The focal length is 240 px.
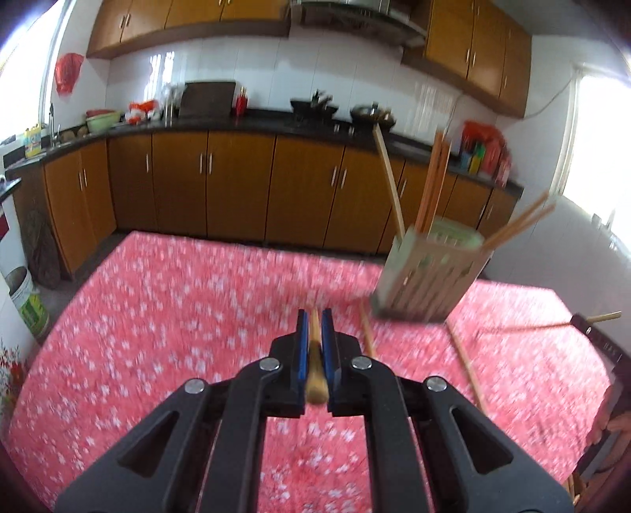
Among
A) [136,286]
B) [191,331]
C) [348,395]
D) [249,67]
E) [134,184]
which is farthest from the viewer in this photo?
[249,67]

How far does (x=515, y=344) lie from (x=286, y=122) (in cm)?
154.3

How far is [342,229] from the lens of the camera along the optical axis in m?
1.495

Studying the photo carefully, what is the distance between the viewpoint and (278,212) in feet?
4.569

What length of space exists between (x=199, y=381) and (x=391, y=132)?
199.2cm

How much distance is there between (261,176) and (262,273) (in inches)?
40.62

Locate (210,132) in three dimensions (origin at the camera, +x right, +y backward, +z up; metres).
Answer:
(-0.553, -1.078, 0.663)

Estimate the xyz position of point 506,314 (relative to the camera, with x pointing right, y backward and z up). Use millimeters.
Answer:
(407, -385, -120)

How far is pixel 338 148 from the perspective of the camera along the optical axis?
1.204m

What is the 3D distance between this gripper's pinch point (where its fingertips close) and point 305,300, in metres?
0.205

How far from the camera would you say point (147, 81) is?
1.190 meters

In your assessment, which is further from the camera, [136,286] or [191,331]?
[136,286]

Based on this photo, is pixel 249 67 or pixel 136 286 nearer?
pixel 136 286

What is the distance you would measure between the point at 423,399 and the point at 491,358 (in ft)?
1.139

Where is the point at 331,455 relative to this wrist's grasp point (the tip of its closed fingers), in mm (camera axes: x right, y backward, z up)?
(15, -35, -145)

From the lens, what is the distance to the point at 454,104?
1.501 meters

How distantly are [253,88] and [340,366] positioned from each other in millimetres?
1870

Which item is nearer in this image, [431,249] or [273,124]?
[431,249]

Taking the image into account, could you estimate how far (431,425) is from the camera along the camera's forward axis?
53 mm

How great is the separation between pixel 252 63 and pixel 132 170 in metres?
1.102

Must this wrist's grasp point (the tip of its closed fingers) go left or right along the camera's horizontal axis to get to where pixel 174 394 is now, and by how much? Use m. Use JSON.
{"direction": "left", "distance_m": 0.043}

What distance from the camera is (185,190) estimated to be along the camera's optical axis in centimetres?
124.3

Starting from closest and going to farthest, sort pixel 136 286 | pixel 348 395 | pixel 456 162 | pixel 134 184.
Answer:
pixel 348 395 → pixel 136 286 → pixel 134 184 → pixel 456 162

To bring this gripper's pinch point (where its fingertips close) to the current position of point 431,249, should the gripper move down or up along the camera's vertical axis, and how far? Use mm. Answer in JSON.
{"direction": "up", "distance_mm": 45}

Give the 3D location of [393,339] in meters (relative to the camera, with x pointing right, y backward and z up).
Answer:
(0.106, -0.300, -0.110)

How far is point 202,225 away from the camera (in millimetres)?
1385

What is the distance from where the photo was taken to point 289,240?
59.46 inches
